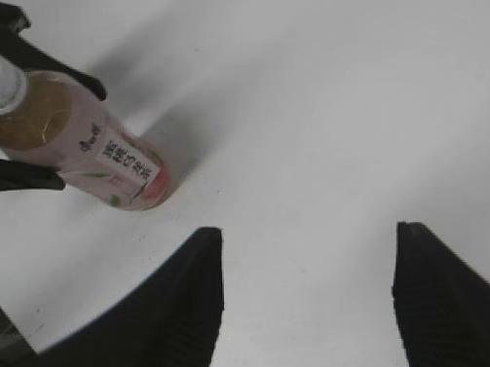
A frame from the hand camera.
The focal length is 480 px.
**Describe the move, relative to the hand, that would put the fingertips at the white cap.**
Go 15.7 cm to the left, 0.3 cm up and 15.9 cm forward.

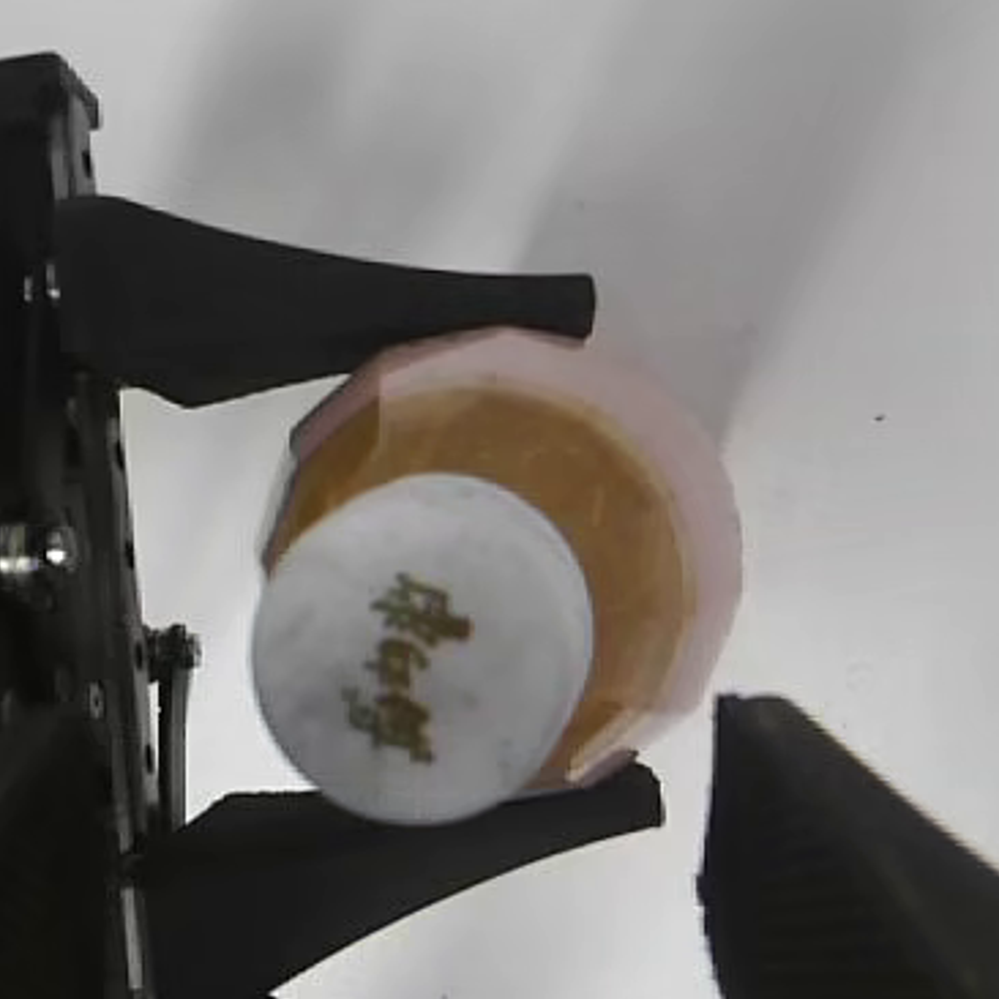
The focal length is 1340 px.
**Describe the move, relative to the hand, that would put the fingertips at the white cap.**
Go 0.2 cm to the right, 1.8 cm up and 0.2 cm forward.

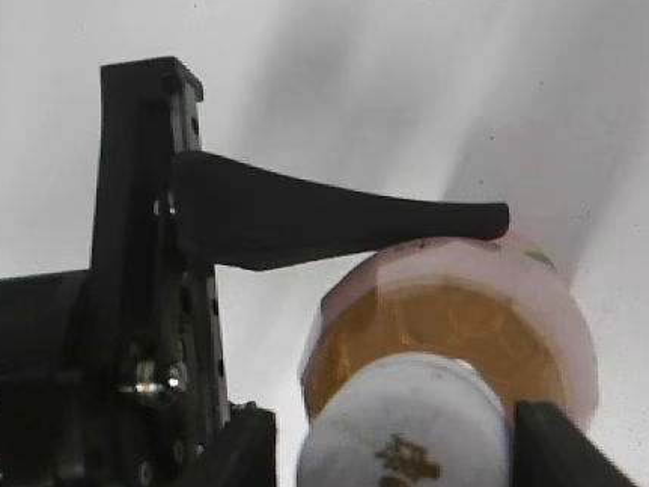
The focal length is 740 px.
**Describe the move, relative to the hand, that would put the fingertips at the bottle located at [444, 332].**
Go 1.0 cm to the right, 1.3 cm up and 2.1 cm forward.

